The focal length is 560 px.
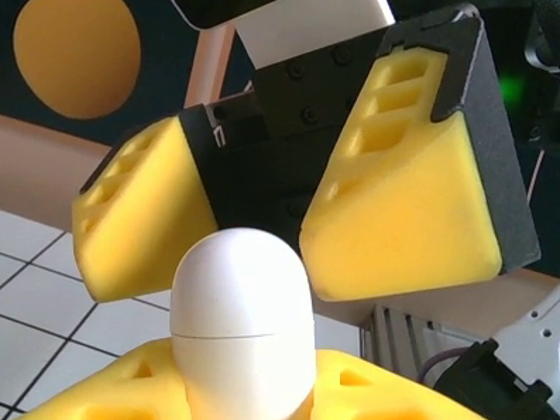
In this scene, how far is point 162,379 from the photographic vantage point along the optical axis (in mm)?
76

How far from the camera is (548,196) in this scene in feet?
2.253

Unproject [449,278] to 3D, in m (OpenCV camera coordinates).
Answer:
(0.032, 0.013, 0.110)

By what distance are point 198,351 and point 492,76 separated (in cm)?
9.4

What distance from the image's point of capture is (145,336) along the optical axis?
582 millimetres

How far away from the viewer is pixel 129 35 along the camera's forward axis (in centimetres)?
68.5

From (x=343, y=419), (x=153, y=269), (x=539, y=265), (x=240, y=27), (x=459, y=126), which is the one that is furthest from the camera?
(x=539, y=265)

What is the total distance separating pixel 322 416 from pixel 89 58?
71.2 centimetres

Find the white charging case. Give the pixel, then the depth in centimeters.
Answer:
[240,317], 7.6 centimeters

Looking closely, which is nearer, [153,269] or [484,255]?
[484,255]

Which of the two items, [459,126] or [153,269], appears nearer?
[459,126]

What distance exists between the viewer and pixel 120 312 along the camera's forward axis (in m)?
0.603

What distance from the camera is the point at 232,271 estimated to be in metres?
0.079

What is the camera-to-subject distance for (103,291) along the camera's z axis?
14.0 centimetres

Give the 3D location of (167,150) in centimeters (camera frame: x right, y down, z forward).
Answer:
(-3.5, -1.8, 16.9)

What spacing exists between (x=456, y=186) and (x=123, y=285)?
0.087m

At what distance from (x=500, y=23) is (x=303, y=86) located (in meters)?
0.125

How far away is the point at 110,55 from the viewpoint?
696 mm
